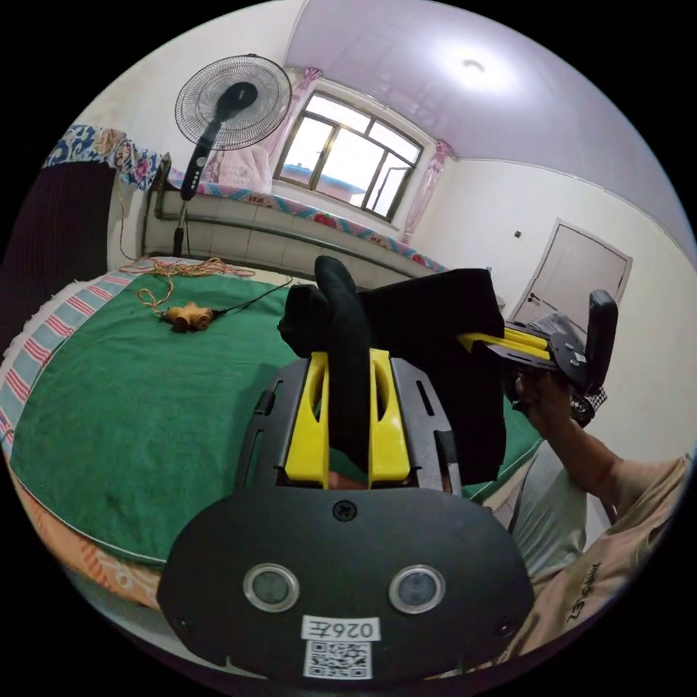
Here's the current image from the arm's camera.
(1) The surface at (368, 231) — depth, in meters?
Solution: about 1.324m
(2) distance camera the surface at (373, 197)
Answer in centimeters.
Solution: about 316.8cm
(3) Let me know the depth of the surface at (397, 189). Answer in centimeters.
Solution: about 315.5cm
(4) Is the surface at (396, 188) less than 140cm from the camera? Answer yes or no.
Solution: no
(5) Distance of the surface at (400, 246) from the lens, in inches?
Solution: about 57.7in
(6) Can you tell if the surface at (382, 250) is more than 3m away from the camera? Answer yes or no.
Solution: no
